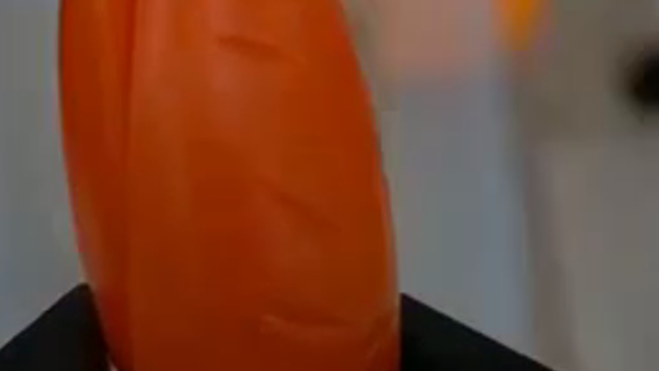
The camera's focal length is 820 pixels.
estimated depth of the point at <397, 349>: 8.9 cm
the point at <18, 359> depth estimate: 7.6 cm
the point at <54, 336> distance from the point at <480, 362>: 4.4 cm
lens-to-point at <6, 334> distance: 22.3 cm
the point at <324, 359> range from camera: 7.8 cm
